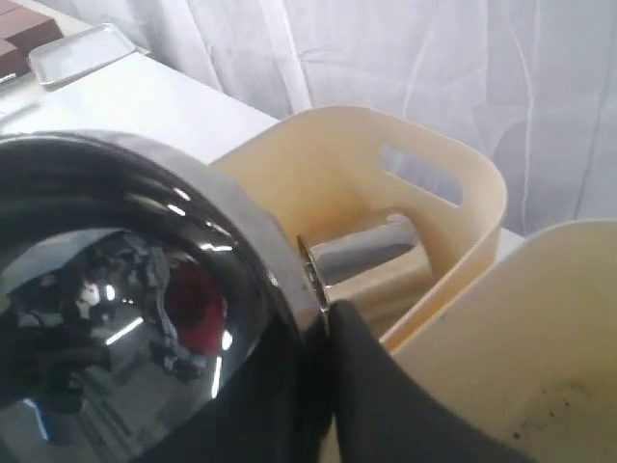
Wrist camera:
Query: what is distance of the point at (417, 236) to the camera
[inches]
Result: 14.1 in.
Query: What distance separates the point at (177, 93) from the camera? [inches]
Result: 29.0 in.
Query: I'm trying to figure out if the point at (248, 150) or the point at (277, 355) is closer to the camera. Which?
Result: The point at (277, 355).
